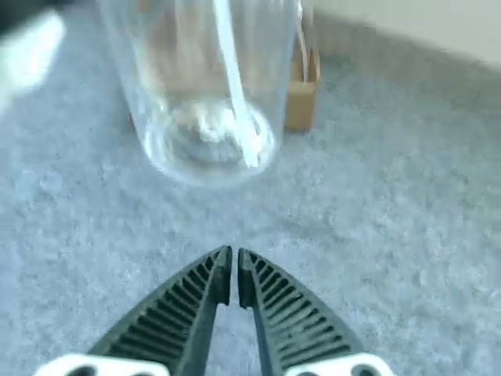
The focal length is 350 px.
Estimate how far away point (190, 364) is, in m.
0.081
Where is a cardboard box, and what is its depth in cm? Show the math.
Position in the image: (301, 97)
Opposite edges: (289, 88), (315, 92)
Size in pixels = √((315 − 289)² + (92 − 88)²) = 26 px
Real size ≈ 2.1 cm
Distance = focal length × real size / size in pixels = 350 × 2.1 / 26 = 28.3 cm
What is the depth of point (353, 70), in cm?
37.5
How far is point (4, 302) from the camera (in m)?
0.204
